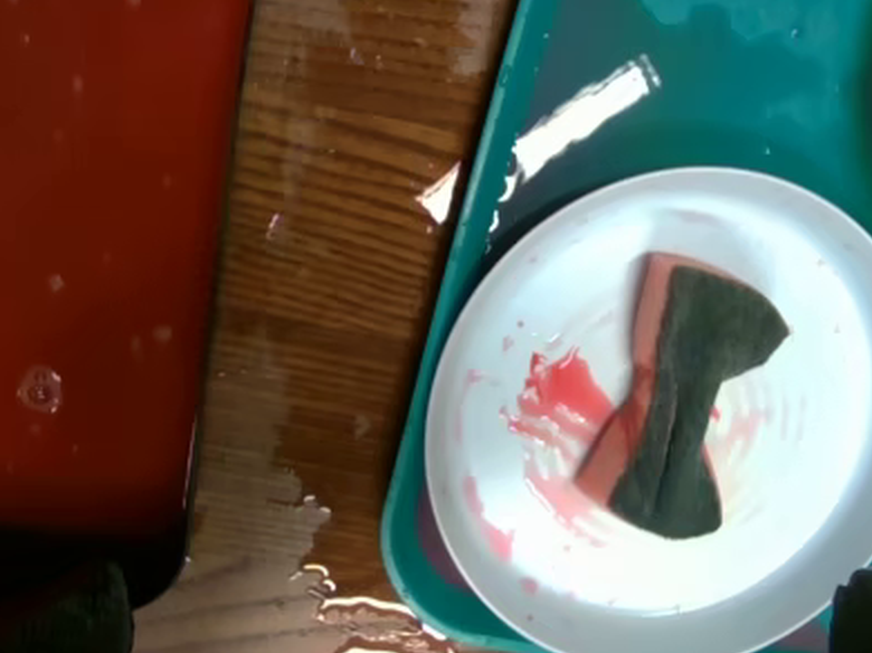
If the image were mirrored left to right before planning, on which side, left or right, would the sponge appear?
left
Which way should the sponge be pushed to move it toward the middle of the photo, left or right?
left
